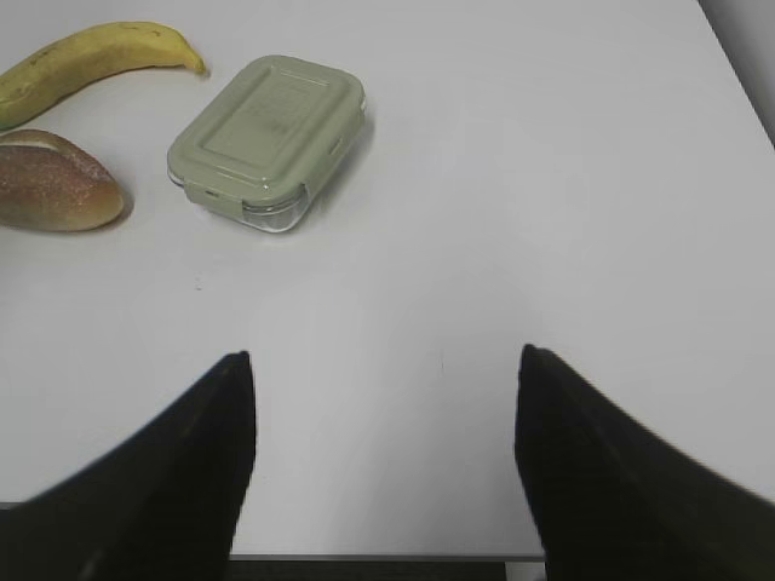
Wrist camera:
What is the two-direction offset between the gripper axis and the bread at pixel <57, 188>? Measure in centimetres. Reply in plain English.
To center the bread at pixel <57, 188> on the tool axis, the gripper moves 21.4 cm to the left and 4.4 cm down.
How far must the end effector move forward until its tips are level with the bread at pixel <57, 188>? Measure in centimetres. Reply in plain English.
The along-axis distance from the fingertips to the bread at pixel <57, 188> works out to 29.5 cm.
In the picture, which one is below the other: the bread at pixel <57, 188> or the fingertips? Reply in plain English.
In the picture, the fingertips are below the bread at pixel <57, 188>.
